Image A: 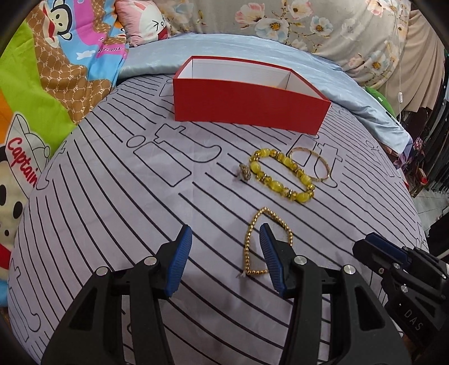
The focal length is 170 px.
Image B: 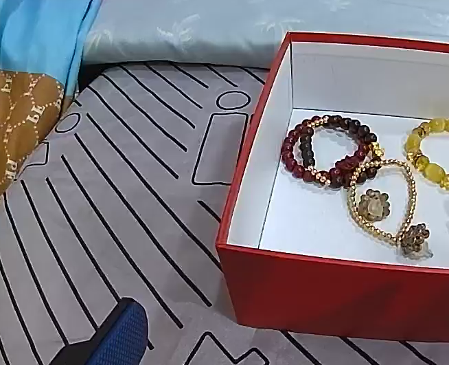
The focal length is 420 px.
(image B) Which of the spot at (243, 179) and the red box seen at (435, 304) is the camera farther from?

The spot at (243, 179).

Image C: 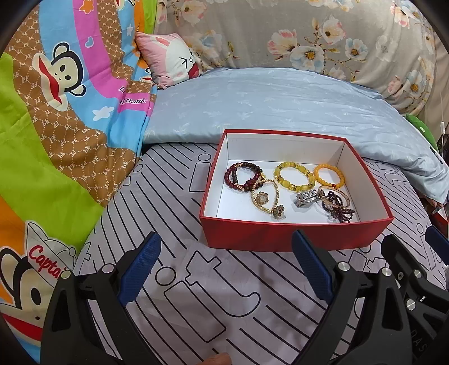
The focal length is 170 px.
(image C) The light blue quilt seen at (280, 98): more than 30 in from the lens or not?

No.

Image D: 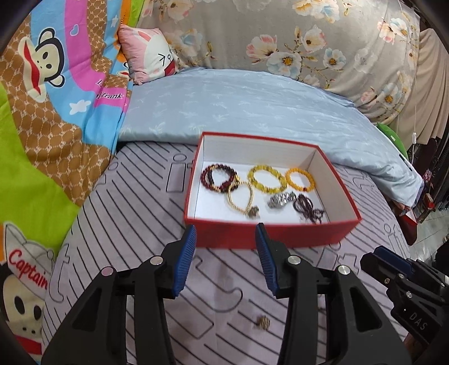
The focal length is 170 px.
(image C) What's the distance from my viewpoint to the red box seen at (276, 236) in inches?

~6.3 in.

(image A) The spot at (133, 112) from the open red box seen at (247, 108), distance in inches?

~7.1 in.

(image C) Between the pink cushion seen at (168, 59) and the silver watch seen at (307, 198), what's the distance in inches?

~33.2 in.

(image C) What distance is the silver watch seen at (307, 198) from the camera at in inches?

~8.9 in.

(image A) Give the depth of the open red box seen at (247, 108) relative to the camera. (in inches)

~8.6 in.

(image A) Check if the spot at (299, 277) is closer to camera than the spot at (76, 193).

Yes.

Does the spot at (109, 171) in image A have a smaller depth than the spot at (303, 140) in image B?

Yes.

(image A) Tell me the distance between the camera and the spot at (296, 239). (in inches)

~5.6 in.

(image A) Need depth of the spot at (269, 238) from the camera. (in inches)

~3.9 in.

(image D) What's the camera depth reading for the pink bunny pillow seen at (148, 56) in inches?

~23.7 in.

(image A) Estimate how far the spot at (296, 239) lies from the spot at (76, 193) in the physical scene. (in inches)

~9.2 in.

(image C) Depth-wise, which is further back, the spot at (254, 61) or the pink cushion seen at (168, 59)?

The spot at (254, 61).

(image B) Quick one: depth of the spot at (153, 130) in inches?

~12.6 in.

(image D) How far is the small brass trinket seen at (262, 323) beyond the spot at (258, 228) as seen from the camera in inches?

~1.1 in.

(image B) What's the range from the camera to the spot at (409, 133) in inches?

~11.0 in.

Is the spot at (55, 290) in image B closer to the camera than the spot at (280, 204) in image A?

No.

